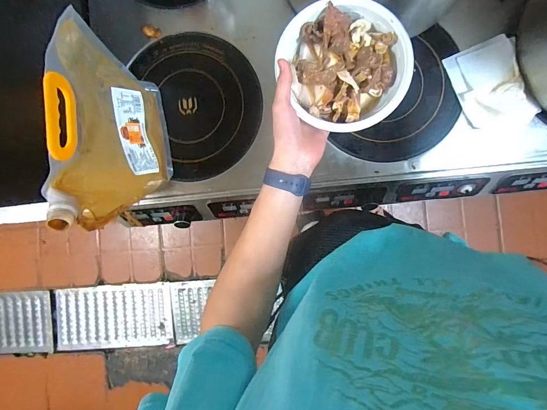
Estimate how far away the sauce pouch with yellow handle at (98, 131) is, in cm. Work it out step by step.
Edges: (70, 6), (67, 229)
True size ≈ 33.6 cm
Size in the image = sqrt((70 - 67)^2 + (229 - 6)^2) = 223 px
Focal length ≈ 320 px
Distance = focal length * true size / size in the image = 320 * 33.6 / 223 = 48.2 cm
